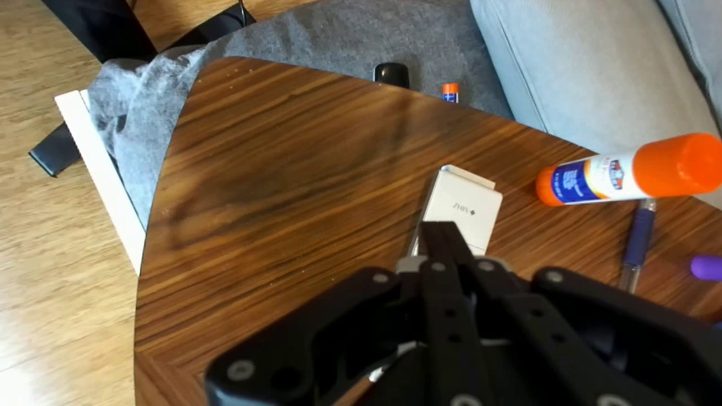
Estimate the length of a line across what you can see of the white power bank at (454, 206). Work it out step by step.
True size ~ 4.5 cm
Edge pixels: (428, 196), (495, 222)
Size in pixels = sqrt((495 - 428)**2 + (222 - 196)**2) = 72 px
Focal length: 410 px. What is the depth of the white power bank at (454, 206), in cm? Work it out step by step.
Distance = focal length * true size / size in pixels = 410 * 4.5 / 72 = 25.6 cm
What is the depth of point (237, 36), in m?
0.828
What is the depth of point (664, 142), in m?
0.191
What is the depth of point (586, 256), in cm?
28.2
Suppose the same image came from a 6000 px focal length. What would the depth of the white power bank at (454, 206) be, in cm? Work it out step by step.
Distance = focal length * true size / size in pixels = 6000 * 4.5 / 72 = 375.0 cm
